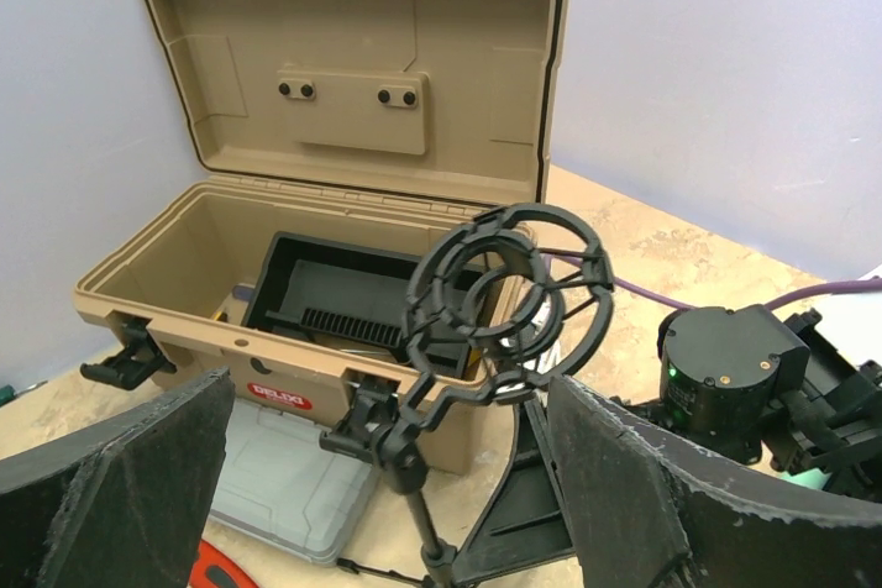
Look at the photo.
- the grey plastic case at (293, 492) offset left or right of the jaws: left by 11.1 centimetres
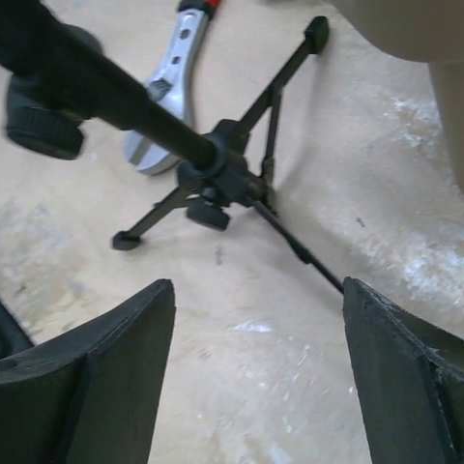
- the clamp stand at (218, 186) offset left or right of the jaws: left by 1.7 centimetres
